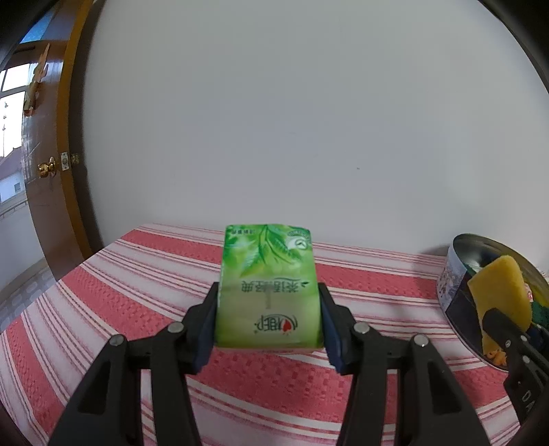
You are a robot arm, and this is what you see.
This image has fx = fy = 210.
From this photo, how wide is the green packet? 5.0cm
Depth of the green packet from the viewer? 9.8cm
